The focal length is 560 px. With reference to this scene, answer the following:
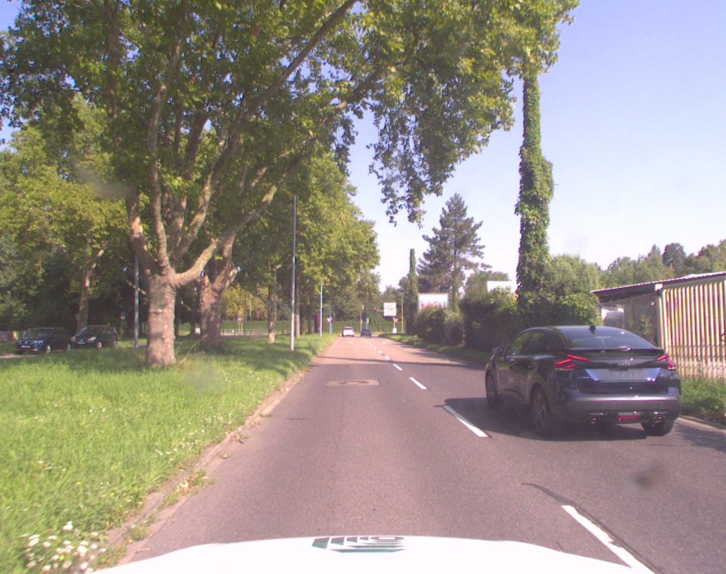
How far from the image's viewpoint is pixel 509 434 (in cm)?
773

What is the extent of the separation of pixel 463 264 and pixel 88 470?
2731 inches

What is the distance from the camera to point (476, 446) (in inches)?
271

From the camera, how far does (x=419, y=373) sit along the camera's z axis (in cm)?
1823

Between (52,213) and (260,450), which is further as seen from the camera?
(52,213)

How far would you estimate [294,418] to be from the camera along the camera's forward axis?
9.50 meters

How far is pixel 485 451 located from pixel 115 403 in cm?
528

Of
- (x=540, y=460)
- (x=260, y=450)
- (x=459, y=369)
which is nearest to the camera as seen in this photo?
(x=540, y=460)

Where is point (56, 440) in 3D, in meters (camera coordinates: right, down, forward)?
(-3.07, 1.52, 5.46)

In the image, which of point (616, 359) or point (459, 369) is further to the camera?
point (459, 369)

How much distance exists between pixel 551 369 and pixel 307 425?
382 centimetres

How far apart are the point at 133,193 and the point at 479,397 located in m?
9.36

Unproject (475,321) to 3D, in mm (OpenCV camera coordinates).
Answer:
(5596, 1730, 28176)

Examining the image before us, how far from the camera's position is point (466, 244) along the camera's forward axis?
245 ft

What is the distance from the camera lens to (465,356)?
86.2 feet

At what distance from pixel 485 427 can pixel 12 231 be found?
38975 millimetres

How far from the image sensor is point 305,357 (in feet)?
74.0

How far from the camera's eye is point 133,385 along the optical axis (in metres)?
8.54

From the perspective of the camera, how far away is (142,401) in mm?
7971

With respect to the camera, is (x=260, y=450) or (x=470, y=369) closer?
(x=260, y=450)

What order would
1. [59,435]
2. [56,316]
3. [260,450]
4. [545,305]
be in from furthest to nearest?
[56,316]
[545,305]
[260,450]
[59,435]

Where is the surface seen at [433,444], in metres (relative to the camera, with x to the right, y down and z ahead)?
(0.91, 2.01, 7.18)

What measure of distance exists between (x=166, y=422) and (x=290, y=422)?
2.78 meters
